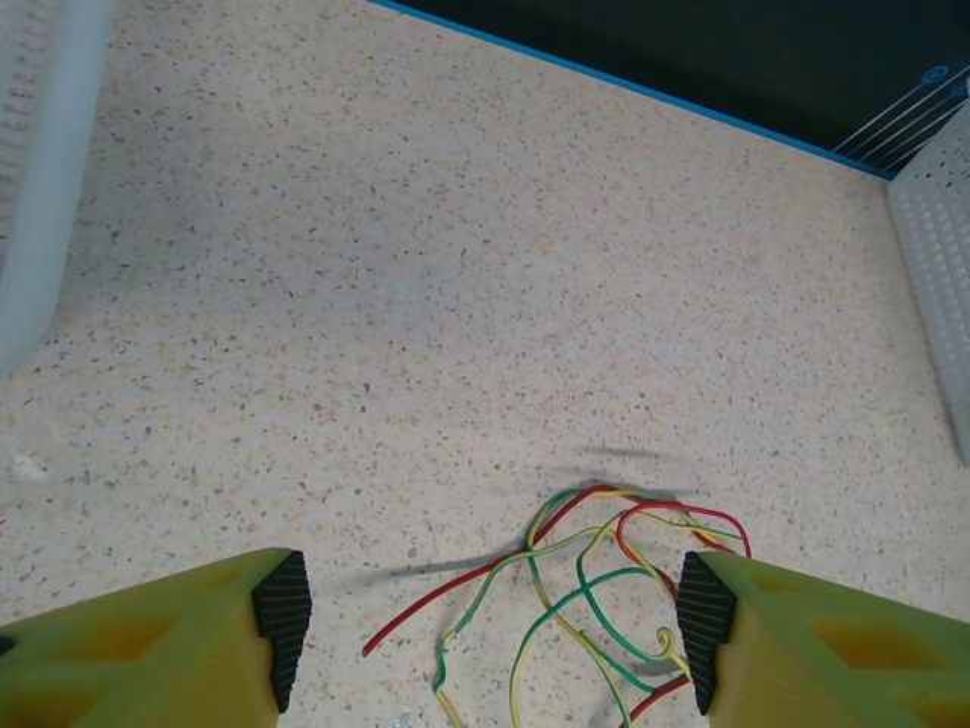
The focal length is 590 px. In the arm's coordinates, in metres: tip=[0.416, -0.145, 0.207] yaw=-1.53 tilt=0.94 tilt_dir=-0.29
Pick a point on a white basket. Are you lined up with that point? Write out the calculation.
White basket: at (38, 213)
Spot straight below the gripper: (314, 596)
Offset right in the picture ≈ -0.105 m
Offset up in the picture ≈ 0.098 m
Picture right, in the arm's axes = (cos(yaw), sin(yaw)) = (cos(-1.53), sin(-1.53)) = (0.041, -0.999)
Picture up, in the arm's axes = (-sin(yaw), cos(yaw)) = (0.999, 0.041)
Move = offset right × picture right + offset up × picture up = -0.105 × (0.041, -0.999) + 0.098 × (0.999, 0.041) = (0.094, 0.109) m
Goal = tip + move = (0.416, -0.145) + (0.094, 0.109) = (0.510, -0.036) m
Length of the move = √(0.094² + 0.109²) = 0.144 m
Lined up (within 0.02 m)? 0.144 ≥ 0.02, so no
